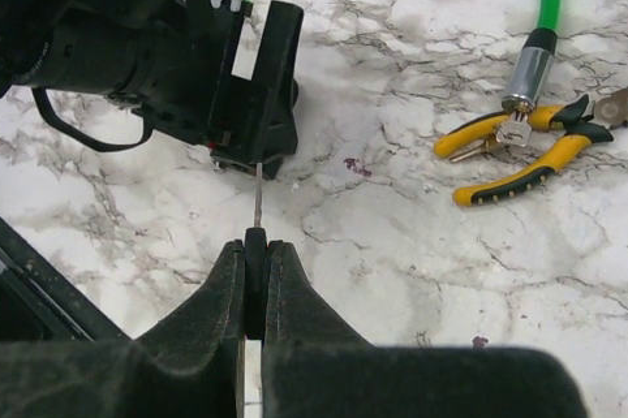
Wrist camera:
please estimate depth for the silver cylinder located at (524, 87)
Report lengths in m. 0.307 meters
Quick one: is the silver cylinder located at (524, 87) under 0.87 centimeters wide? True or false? false
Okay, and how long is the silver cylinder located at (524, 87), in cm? 4.3 centimeters
